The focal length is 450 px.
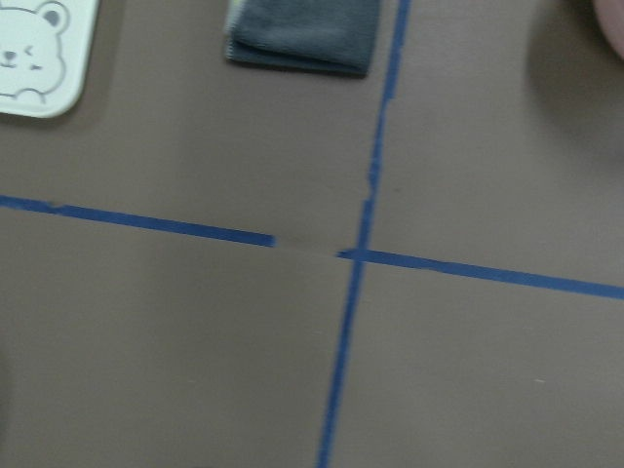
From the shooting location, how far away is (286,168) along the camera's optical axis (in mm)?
378

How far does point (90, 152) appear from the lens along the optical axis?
1.267 ft

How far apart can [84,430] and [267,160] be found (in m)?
0.276

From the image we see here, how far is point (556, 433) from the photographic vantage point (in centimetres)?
36.4

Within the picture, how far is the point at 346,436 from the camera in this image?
0.370 meters

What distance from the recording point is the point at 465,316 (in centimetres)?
36.9

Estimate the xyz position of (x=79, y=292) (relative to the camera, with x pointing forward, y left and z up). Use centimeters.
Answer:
(38.3, 19.9, -5.1)

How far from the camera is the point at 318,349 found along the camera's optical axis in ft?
1.224

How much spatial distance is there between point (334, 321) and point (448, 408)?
11.6cm

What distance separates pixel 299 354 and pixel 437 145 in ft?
0.680

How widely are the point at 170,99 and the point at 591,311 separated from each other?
0.391 meters

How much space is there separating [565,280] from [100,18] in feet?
1.476

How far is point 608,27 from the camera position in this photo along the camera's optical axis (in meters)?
0.340

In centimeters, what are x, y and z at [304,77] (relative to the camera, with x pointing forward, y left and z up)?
(38.0, 0.7, 13.1)

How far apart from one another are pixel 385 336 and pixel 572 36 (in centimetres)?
29.3

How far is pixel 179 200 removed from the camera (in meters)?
0.382

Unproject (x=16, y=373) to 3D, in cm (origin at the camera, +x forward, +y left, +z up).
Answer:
(38.4, 25.4, -12.1)

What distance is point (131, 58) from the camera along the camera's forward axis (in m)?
0.387
